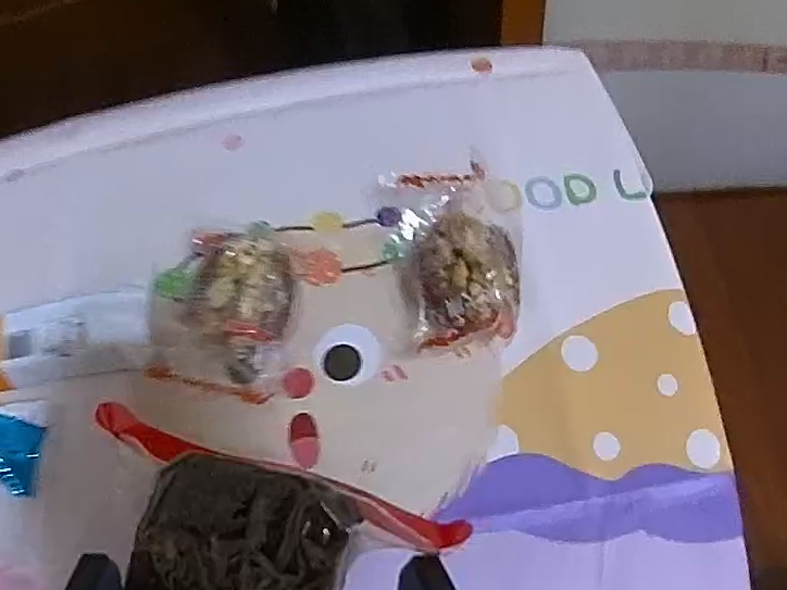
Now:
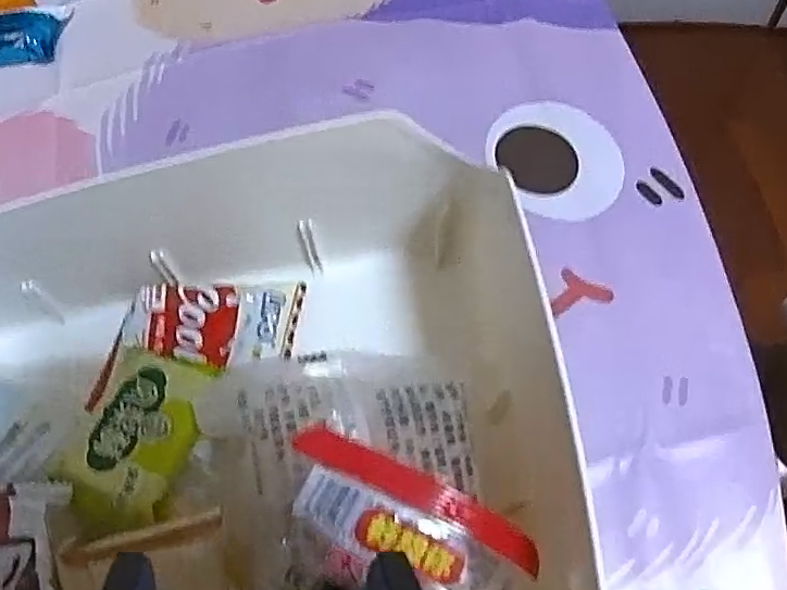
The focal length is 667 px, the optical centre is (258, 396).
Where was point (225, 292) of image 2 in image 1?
out of view
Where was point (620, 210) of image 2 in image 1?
out of view
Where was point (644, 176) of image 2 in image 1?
out of view
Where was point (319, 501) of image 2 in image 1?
out of view
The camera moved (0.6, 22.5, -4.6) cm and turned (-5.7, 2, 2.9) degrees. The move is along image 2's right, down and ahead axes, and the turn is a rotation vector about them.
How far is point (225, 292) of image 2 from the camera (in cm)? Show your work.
In image 1: out of view, so can't triangulate
Depth ≈ 26.3 cm
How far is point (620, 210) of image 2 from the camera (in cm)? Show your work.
In image 1: out of view, so can't triangulate
Depth ≈ 25.8 cm
